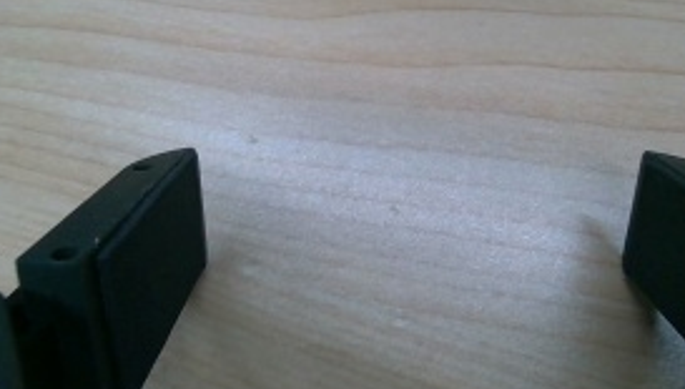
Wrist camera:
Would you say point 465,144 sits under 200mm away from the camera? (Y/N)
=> Y
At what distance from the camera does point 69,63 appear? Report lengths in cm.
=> about 13cm
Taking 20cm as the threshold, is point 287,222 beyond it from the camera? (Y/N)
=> N
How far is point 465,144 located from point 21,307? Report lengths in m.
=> about 0.08m
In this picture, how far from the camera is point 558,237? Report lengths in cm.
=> about 11cm
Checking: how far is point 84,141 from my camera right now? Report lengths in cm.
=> about 12cm
